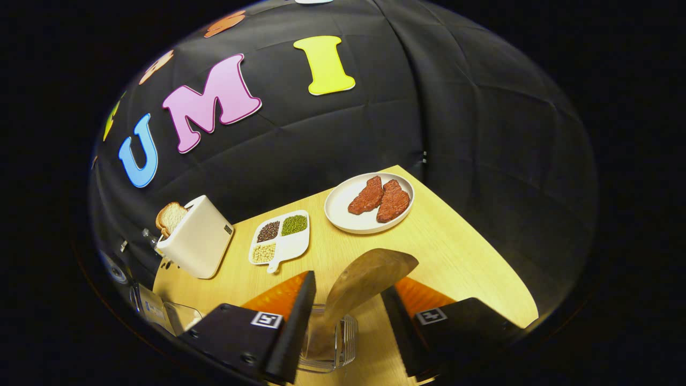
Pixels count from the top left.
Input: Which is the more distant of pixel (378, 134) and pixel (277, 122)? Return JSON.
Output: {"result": "pixel (378, 134)"}
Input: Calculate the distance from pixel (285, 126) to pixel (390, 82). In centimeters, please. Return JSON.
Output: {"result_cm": 42.9}
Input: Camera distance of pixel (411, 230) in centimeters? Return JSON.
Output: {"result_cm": 27.8}
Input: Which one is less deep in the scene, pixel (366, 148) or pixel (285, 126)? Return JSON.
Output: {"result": "pixel (285, 126)"}
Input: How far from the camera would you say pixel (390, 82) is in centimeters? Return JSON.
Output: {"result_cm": 49.0}
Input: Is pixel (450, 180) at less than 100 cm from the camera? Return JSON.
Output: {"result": true}
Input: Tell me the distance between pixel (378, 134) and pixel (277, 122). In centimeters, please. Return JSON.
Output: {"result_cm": 36.2}
